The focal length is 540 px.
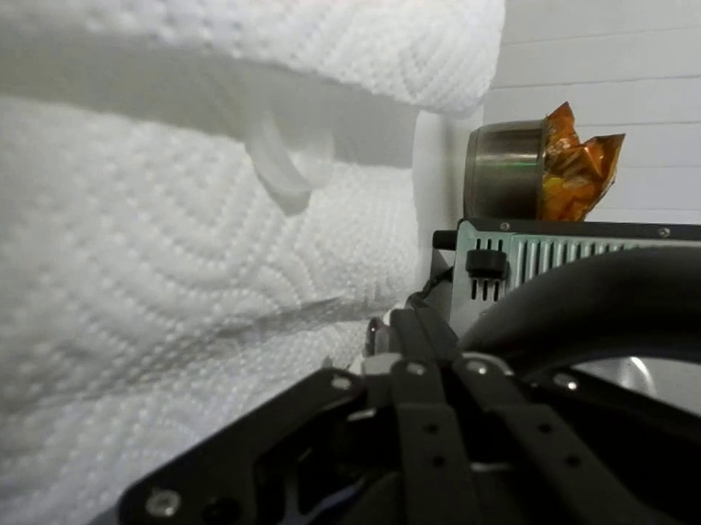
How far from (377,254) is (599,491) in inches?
4.47

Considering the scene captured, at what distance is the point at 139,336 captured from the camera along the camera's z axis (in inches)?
3.77

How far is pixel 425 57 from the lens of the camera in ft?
0.51

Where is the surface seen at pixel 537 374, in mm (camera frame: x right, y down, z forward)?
(47, 29, 140)

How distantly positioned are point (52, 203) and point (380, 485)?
0.208 ft

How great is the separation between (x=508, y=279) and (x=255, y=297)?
297 millimetres

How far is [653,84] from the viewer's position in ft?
2.74

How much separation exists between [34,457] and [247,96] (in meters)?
0.08

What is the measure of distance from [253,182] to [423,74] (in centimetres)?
7.0

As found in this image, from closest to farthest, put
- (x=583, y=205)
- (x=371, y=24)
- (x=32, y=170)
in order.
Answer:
(x=32, y=170) < (x=371, y=24) < (x=583, y=205)

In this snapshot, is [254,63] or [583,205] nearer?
[254,63]

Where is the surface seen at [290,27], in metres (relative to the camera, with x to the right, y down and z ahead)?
(-0.012, -0.047, 0.107)

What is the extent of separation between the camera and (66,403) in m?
0.09

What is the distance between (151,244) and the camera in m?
0.09

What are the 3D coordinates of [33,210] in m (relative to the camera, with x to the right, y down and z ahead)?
(-0.046, -0.008, 0.075)

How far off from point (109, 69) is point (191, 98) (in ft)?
0.06

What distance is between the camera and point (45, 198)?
0.249 feet

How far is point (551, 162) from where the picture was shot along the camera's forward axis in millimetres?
527

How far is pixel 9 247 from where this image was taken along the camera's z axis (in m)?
0.07

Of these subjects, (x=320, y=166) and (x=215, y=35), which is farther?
(x=320, y=166)

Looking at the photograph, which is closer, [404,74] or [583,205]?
[404,74]

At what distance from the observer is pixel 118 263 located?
8.8 cm

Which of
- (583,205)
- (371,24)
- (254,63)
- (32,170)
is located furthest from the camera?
(583,205)
